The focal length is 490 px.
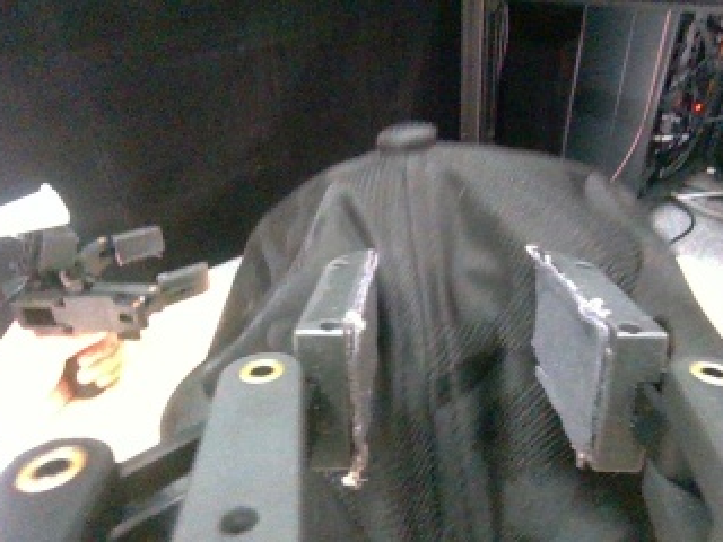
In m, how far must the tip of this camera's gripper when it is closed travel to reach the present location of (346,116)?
1.371

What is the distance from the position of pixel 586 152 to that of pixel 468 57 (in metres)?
0.484

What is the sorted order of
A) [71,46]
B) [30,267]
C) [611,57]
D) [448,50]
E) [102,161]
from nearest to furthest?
[30,267] → [71,46] → [102,161] → [611,57] → [448,50]

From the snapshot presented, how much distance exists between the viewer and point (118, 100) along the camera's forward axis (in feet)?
3.467

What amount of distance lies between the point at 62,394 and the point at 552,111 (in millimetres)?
1442

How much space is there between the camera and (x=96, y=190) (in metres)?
1.105

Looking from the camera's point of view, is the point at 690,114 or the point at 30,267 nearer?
the point at 30,267

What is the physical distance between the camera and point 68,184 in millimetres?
1069

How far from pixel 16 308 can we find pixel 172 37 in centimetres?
89.5

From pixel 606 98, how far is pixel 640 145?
176 mm

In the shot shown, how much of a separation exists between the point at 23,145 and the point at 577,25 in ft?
4.336

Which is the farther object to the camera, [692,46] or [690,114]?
[690,114]

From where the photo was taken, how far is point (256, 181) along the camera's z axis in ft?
4.347

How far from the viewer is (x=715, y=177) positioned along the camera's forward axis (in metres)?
1.884

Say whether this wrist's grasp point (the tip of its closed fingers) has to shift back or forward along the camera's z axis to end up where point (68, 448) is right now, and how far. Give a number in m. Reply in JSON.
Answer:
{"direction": "back", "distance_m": 0.050}

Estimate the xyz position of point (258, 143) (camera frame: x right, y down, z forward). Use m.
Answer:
(-0.259, -0.327, 1.284)

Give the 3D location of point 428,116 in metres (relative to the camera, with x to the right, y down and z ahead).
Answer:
(0.220, -0.503, 1.581)

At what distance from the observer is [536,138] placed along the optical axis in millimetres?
1534

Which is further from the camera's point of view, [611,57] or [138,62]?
[611,57]

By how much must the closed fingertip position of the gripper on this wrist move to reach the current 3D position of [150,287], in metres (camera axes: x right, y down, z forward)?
(-0.178, 0.004, 0.276)

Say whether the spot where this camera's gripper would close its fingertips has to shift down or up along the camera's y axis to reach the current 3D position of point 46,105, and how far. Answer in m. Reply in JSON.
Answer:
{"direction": "up", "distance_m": 0.326}

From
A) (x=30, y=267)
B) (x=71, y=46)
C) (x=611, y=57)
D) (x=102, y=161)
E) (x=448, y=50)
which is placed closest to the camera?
(x=30, y=267)

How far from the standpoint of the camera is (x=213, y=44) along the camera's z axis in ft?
3.674

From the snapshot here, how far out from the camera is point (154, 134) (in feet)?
3.693

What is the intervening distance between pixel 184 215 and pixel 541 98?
107.3 centimetres

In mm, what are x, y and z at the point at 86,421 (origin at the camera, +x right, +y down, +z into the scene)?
(-224, 124, 423)

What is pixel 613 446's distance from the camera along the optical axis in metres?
0.077
